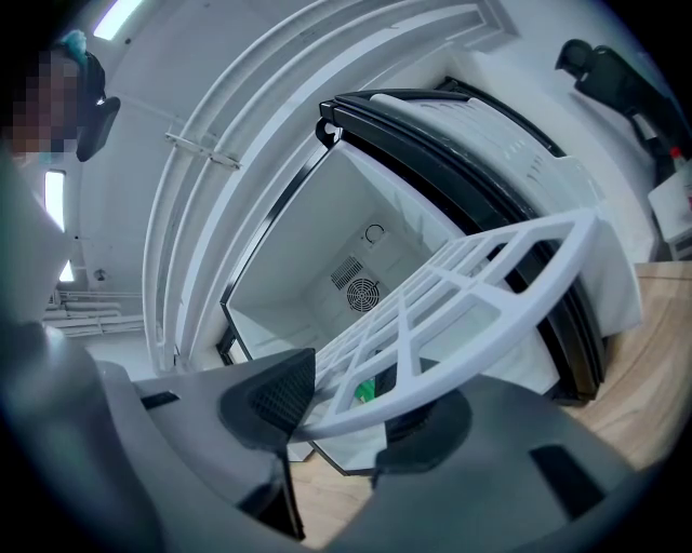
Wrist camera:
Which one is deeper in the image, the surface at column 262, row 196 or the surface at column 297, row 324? the surface at column 262, row 196
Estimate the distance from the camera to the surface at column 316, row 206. 254 mm
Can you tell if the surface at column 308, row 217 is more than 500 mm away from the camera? nope
